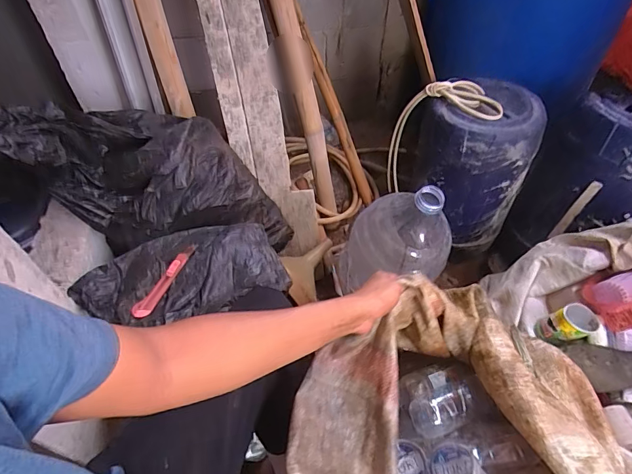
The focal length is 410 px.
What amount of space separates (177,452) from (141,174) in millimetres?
562

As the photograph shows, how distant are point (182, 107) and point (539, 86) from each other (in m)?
1.101

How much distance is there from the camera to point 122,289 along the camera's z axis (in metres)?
0.836

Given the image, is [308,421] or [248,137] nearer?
[308,421]

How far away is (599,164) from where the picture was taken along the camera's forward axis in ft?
3.274

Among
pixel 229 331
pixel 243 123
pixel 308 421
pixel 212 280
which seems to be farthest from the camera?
pixel 243 123

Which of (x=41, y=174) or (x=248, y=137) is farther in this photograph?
(x=248, y=137)

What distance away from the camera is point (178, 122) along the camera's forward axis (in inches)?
36.79

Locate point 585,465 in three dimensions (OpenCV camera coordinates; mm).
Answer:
(328, 277, 495)

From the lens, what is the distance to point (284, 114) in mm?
1955

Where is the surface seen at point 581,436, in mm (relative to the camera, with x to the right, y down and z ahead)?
(342, 258, 526)

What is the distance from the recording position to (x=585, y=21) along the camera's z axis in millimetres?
1165

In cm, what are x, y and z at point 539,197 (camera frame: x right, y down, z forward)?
(63.2, -11.2, 115.1)

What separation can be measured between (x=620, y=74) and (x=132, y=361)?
6.690 ft

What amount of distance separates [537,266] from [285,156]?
695 mm

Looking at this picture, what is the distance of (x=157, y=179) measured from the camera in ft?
2.731

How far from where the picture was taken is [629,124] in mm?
946

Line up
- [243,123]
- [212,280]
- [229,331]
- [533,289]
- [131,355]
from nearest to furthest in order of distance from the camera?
1. [131,355]
2. [229,331]
3. [212,280]
4. [533,289]
5. [243,123]

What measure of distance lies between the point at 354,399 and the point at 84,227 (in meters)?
0.679

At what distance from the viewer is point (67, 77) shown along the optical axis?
1074 mm

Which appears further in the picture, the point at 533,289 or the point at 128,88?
the point at 128,88

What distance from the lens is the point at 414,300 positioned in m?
0.618

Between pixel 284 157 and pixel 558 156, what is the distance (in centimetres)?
73.5
